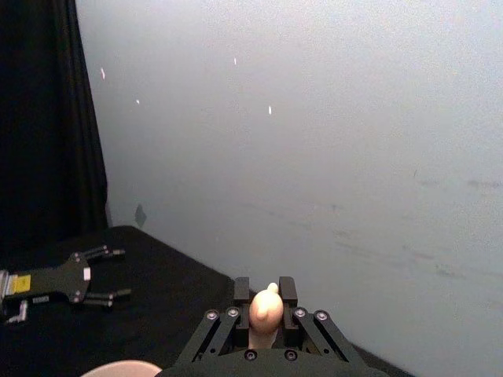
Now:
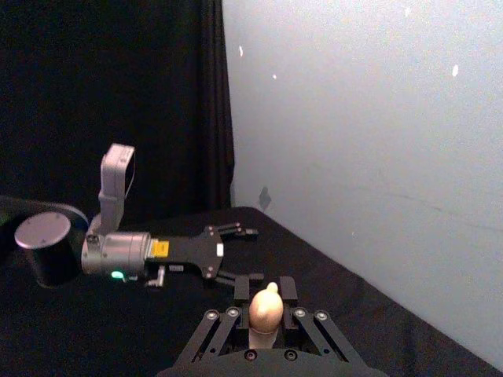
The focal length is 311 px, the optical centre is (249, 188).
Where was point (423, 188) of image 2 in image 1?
[260, 198]
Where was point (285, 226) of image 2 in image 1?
[161, 240]
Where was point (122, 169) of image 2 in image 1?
out of view
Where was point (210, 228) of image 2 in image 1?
[76, 254]
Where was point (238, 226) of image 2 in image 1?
[105, 249]
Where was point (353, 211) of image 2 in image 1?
[214, 221]
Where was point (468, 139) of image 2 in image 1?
[284, 159]
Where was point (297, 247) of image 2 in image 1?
[171, 259]
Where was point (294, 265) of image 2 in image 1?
[167, 276]
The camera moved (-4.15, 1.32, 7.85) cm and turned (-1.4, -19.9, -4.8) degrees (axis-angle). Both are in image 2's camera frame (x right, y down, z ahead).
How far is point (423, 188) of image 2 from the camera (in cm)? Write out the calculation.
In image 1: (260, 198)
Lens distortion: small
Corrected for the turn = (260, 198) rotated by (1.4, 19.9, 4.8) degrees = (373, 197)
Disparity in x = 373 - 423 = -50 px
Pixels from centre = 373 - 249 = 124 px
Depth = (focal length * move right - pixels from centre * move ahead) / disparity = (311 * (-4.15) - 124 * 7.85) / (-50) = (-1290.65 - 973.4) / (-50) = -2264.05 / (-50) = 45.3 cm
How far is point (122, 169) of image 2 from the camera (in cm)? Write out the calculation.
In image 1: out of view, so can't triangulate
Estimated depth ≈ 29.6 cm
